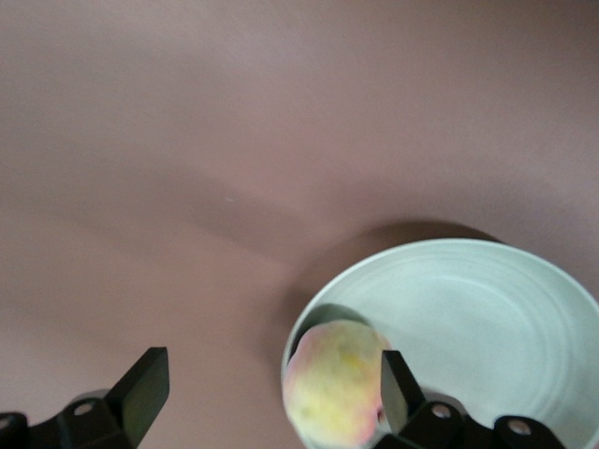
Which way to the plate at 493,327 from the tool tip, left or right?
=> right
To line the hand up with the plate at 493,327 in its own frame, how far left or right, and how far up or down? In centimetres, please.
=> right by 15.1 centimetres, then down by 2.6 centimetres
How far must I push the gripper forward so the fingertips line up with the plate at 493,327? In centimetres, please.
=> roughly 9.4 centimetres
